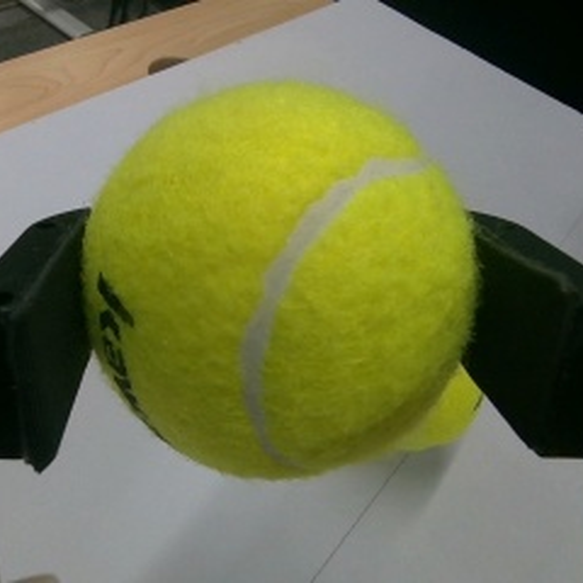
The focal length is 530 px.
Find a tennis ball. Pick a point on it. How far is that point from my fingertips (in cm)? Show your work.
Where the fingertips would meet: pixel (258, 268), depth ≈ 10.8 cm
Tennis ball: pixel (280, 275), depth ≈ 7.2 cm
Ahead = object depth - fingertip depth = 7.2 - 10.8 = -3.6 cm
Right of the fingertips ≈ 0.1 cm
Down from the fingertips ≈ 0.2 cm
Straight-line distance = √(ahead² + right² + down²) = √((-3.6)² + 0.1² + 0.2²) = 3.6 cm
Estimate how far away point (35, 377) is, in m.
0.079
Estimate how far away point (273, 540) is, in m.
0.212
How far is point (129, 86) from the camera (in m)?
0.384
